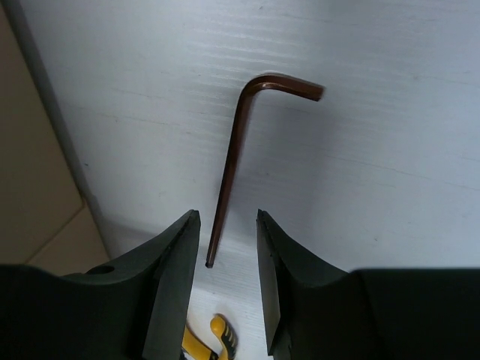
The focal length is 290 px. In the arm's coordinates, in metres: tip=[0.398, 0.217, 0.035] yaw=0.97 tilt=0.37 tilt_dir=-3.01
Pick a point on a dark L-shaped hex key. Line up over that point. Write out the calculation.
Dark L-shaped hex key: at (275, 82)
Spot straight below the gripper: (240, 189)
Gap right in the picture ≈ 0.016 m
Gap up in the picture ≈ 0.063 m
Picture right, in the arm's axes = (cos(yaw), sin(yaw)) = (cos(0.97), sin(0.97)) = (0.565, 0.825)
Picture up, in the arm's axes = (-sin(yaw), cos(yaw)) = (-0.825, 0.565)
Move = gap right · picture right + gap up · picture up = 0.016 · (0.565, 0.825) + 0.063 · (-0.825, 0.565) = (-0.043, 0.049) m
Goal = tip + move = (0.398, 0.217) + (-0.043, 0.049) = (0.355, 0.266) m
Distance to move = √((-0.043)² + 0.049²) = 0.065 m
Lined up to begin with (within 0.02 m)? 0.065 ≥ 0.02, so no
